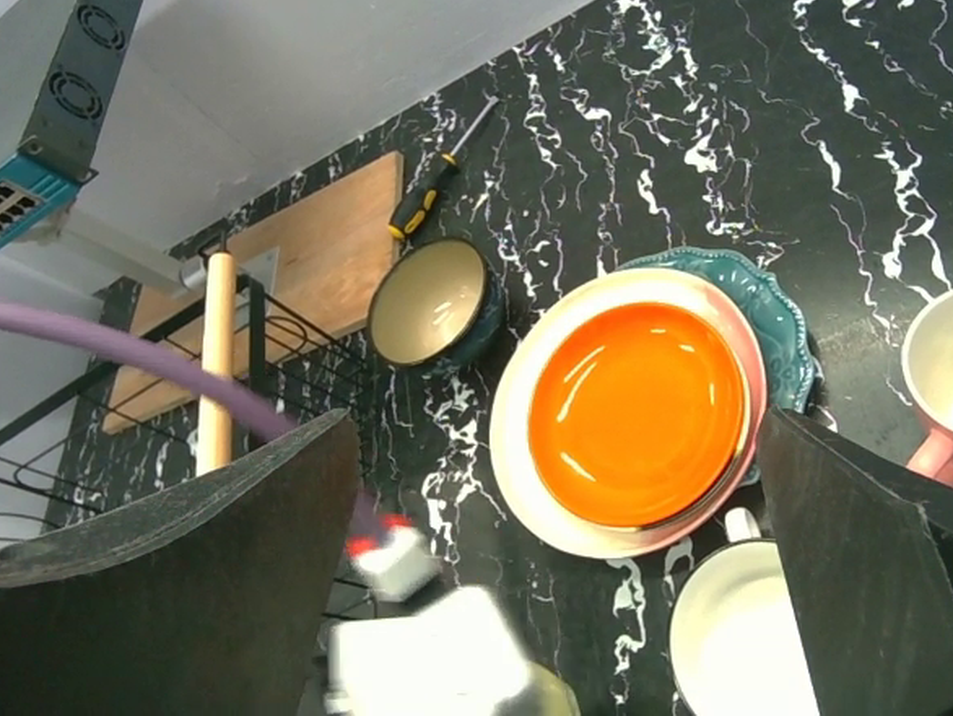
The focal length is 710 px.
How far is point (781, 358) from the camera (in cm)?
46.5
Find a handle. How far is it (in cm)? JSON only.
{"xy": [944, 459], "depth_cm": 33.3}
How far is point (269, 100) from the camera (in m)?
0.84
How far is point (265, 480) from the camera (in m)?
0.10
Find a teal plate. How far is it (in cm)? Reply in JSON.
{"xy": [722, 267], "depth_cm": 51.6}
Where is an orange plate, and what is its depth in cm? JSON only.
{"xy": [636, 410], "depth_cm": 46.7}
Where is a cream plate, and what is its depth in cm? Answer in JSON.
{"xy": [665, 285], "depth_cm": 50.8}
